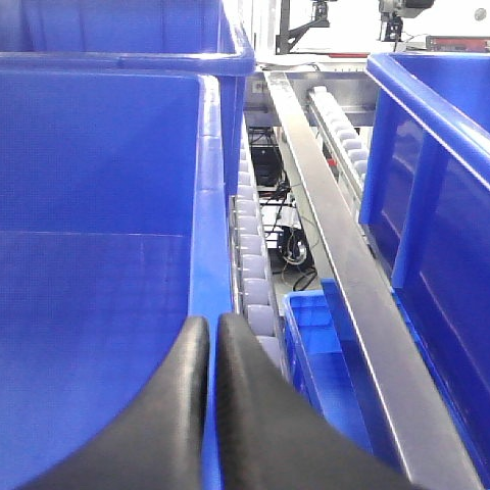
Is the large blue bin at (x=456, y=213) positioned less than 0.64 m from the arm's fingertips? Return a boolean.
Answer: true
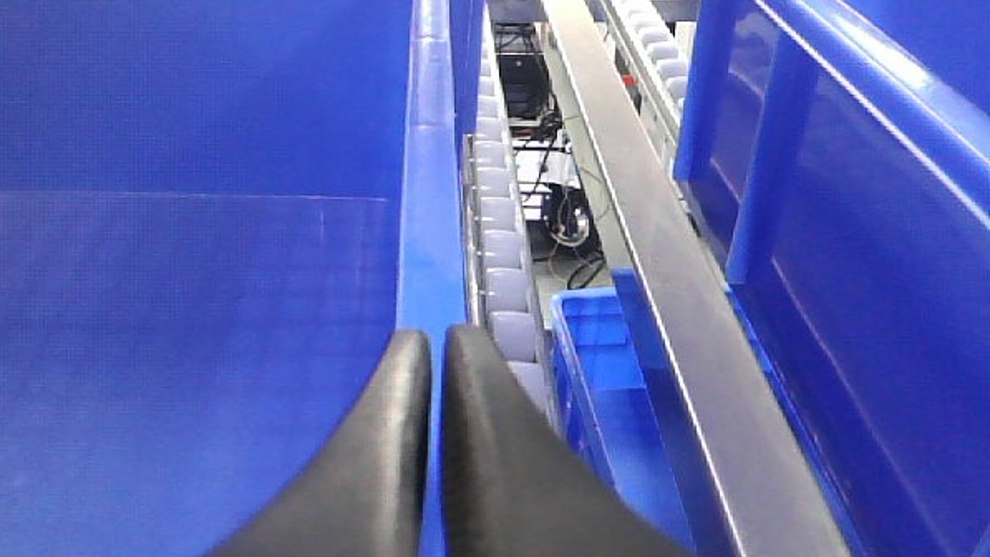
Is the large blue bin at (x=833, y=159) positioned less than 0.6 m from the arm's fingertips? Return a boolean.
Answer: true
